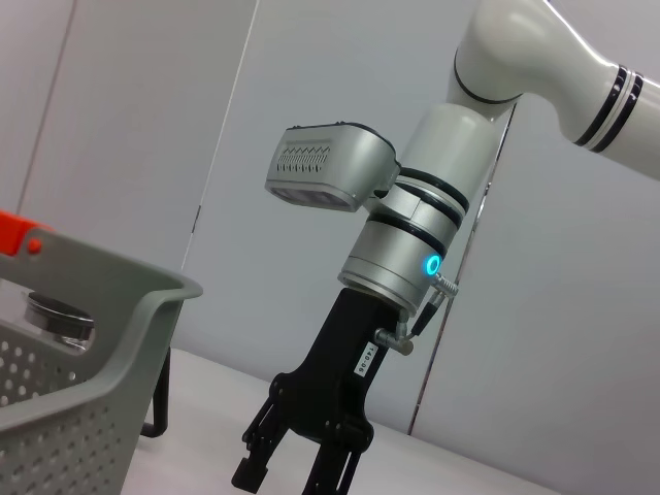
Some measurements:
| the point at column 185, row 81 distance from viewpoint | 87 centimetres. |
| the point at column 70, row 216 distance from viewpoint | 88 centimetres. |
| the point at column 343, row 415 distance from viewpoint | 41 centimetres. |
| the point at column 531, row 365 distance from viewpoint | 81 centimetres. |
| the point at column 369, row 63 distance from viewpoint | 86 centimetres. |
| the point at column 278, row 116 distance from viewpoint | 89 centimetres. |
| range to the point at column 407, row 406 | 83 centimetres. |
